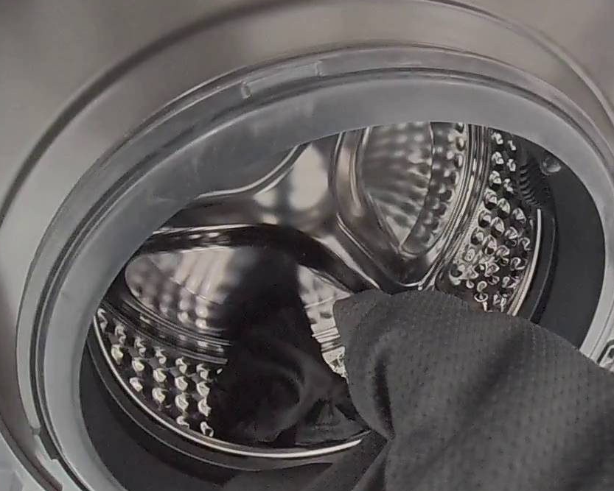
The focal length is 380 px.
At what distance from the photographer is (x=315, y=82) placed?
0.331 ft

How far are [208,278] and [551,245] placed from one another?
0.374 m

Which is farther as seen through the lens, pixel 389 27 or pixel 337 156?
pixel 337 156

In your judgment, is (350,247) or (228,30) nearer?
(228,30)

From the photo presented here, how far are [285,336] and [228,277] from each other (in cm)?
9.7

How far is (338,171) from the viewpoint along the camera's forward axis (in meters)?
0.419

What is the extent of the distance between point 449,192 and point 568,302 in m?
0.301

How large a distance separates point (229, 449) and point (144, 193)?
244mm

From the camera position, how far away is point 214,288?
48.1 cm

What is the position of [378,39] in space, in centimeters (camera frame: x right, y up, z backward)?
(1.7, 6.0, -10.1)

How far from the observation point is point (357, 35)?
100 millimetres

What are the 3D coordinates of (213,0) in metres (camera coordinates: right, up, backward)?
(-0.028, 0.061, -0.091)

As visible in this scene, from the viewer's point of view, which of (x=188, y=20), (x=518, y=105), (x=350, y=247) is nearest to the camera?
(x=188, y=20)

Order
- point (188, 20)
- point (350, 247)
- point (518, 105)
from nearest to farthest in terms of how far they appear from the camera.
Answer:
point (188, 20) → point (518, 105) → point (350, 247)

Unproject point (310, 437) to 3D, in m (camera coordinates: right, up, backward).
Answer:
(-0.005, -0.161, -0.315)

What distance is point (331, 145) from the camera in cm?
40.0

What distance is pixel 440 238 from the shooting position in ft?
1.751

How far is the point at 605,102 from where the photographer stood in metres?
0.127

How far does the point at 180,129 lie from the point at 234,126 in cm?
1.4

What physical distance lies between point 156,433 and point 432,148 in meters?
0.417

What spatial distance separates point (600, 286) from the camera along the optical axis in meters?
0.186

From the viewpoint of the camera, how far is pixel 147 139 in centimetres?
10.1

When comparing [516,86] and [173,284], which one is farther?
[173,284]
